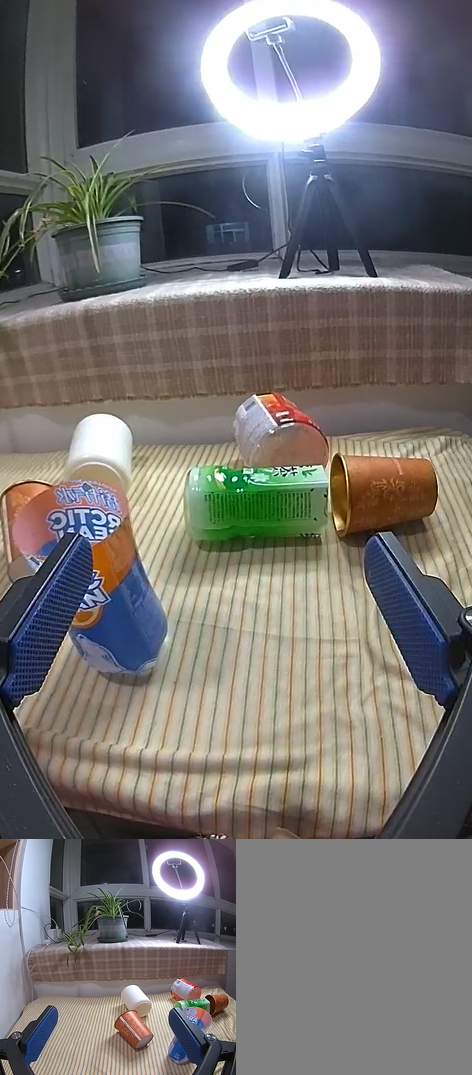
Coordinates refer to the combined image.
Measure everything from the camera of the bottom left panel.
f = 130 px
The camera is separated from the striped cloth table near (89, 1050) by 282mm.
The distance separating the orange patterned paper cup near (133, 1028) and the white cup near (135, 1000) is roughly 109mm.
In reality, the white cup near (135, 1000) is 69mm wide.
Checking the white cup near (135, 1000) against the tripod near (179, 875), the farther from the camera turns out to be the tripod.
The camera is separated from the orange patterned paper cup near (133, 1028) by 280mm.
